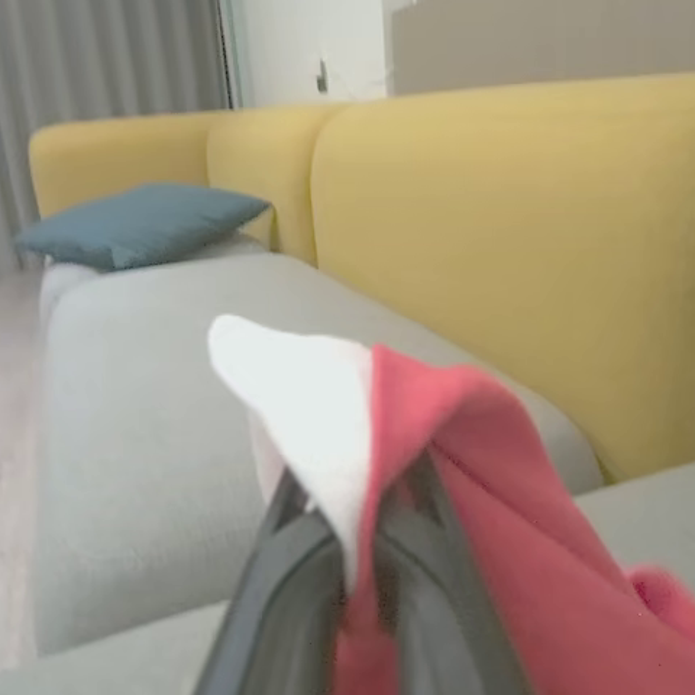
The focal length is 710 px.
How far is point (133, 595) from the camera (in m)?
0.583
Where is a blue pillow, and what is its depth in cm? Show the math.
Pixel: (142, 220)
Edge pixels: (20, 247), (270, 205)
Span in the image = sqrt((270 - 20)^2 + (247 - 205)^2) = 254 px
True span ≈ 63.3 cm
Depth = focal length * true span / span in the image = 710 * 63.3 / 254 = 176.9 cm
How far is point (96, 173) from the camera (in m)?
2.677
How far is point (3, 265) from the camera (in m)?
3.458
